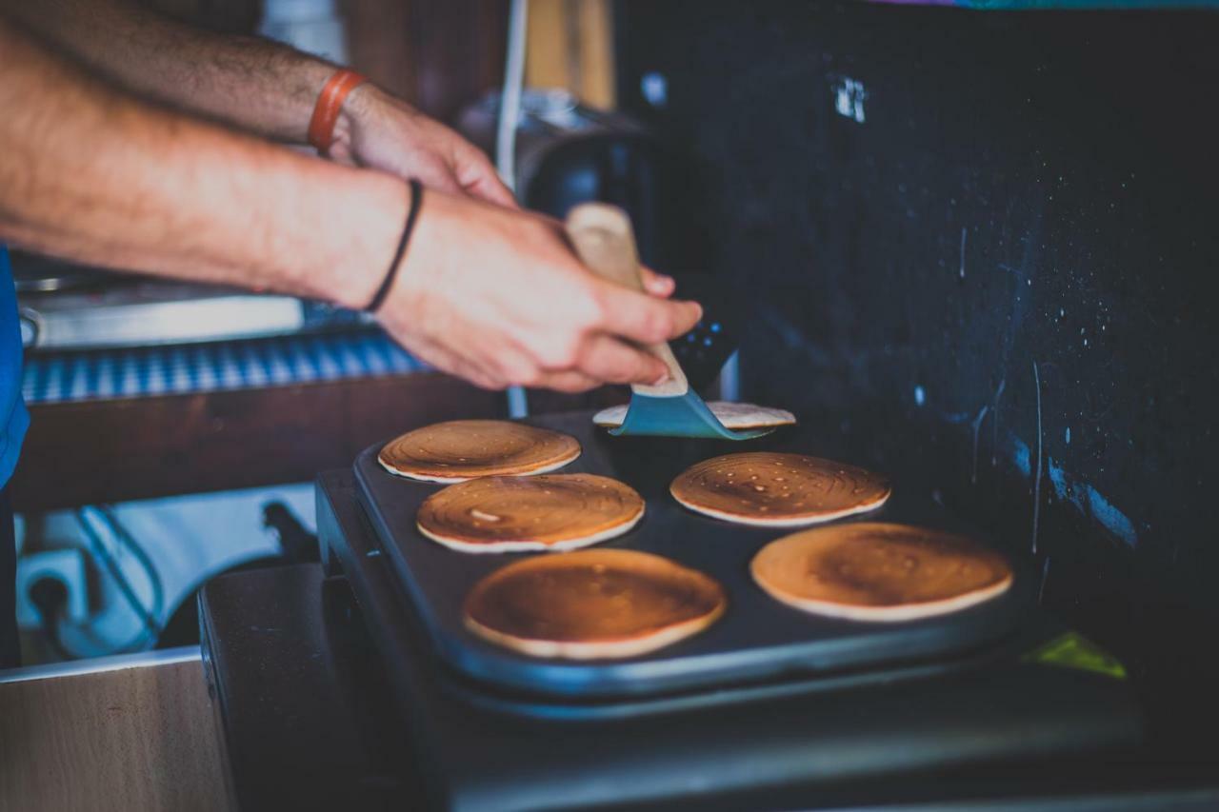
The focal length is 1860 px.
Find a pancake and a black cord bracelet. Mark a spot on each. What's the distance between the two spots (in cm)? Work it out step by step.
Pancake: at (879, 571), depth: about 80.3 cm
Black cord bracelet: at (400, 247), depth: about 79.1 cm
Gap in the image plane: about 24.8 cm
Depth gap = 80.3 - 79.1 = 1.2 cm
Straight-line distance = sqrt(gap in the image plane^2 + depth gap^2) = sqrt(24.8^2 + 1.2^2) = 24.8 cm
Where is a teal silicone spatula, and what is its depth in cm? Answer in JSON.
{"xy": [623, 269], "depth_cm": 82.1}
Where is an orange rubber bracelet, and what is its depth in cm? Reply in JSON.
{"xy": [330, 108], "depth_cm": 106.3}
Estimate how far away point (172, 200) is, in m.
0.766
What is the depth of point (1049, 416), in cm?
95.1
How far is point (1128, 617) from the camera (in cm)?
89.0
